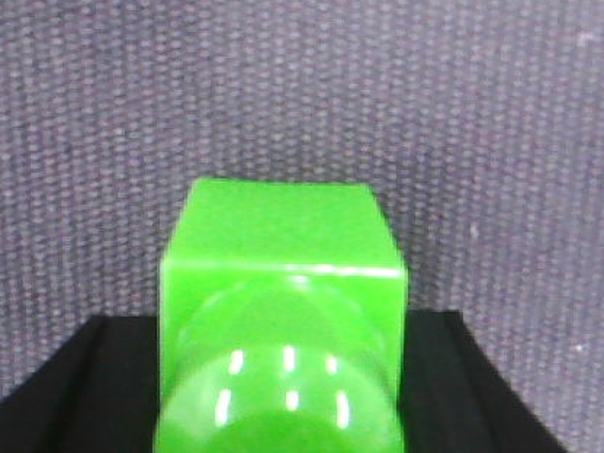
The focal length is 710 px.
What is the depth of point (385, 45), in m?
0.113
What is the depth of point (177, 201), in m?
0.120
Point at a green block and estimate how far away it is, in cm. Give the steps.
Pixel: (283, 276)
Edge pixels: (160, 356), (400, 362)
Apparent span = sqrt((400 - 160)^2 + (362 - 356)^2) = 240 px
True span: about 2.9 cm
Depth = focal length * true span / apparent span = 710 * 2.9 / 240 = 8.6 cm
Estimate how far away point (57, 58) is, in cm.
11.5
